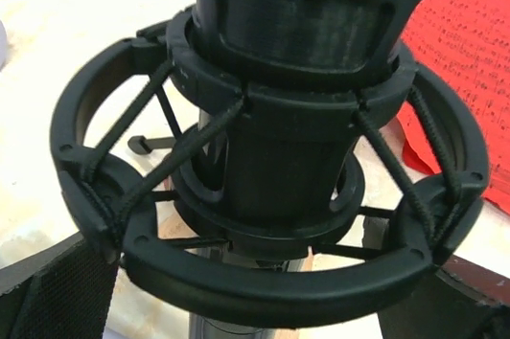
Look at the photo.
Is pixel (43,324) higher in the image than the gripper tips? No
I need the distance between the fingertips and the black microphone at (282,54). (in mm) About 82 millimetres
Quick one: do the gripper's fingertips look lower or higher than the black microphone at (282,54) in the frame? Lower
